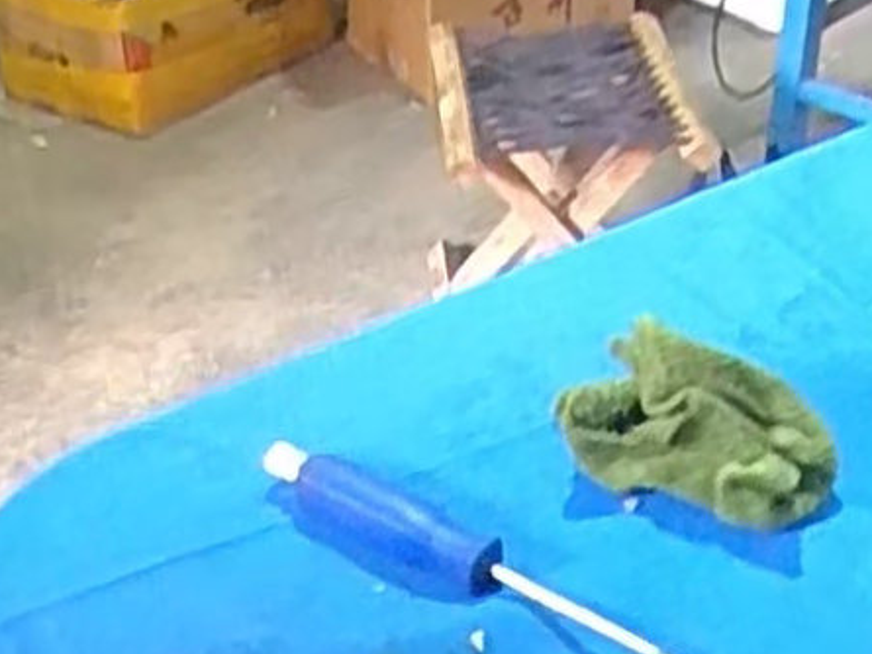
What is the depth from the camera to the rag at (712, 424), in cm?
49.7
